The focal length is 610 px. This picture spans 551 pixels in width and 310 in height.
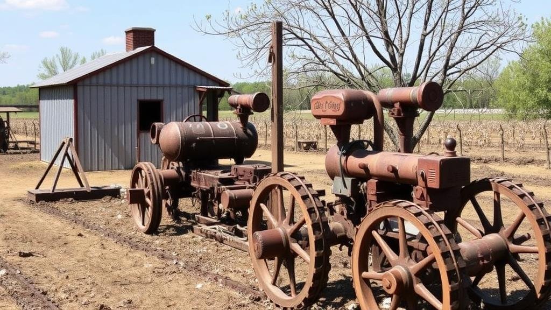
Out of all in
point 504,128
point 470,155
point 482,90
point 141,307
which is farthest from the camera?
point 504,128

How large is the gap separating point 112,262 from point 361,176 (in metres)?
3.54

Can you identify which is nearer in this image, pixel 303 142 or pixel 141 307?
pixel 141 307

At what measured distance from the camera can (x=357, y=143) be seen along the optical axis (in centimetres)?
547

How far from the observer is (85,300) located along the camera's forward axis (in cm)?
578

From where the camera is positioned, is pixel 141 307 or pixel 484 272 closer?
pixel 484 272

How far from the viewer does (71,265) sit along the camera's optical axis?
23.5 feet

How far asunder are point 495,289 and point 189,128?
16.9 feet

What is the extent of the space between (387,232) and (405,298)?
55 centimetres

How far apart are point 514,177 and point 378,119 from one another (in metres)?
11.7

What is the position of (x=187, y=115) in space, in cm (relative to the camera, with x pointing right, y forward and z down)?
(-280, 1938, -126)

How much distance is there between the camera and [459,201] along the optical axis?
4.73 m

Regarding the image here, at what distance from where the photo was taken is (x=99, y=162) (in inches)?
713

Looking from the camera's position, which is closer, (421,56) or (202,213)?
(202,213)

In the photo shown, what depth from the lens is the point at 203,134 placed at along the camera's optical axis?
932cm

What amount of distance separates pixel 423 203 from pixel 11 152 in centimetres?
2375

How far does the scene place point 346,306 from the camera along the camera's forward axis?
17.9 feet

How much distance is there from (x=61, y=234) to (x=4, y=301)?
3222 millimetres

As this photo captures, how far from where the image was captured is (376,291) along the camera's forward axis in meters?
5.85

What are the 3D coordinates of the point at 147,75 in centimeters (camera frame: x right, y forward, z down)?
(-394, 1869, -245)

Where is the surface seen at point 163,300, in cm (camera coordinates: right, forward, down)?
(-107, 582, 139)

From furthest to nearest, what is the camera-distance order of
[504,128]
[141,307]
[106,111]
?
[504,128] > [106,111] > [141,307]

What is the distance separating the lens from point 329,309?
5.38 meters
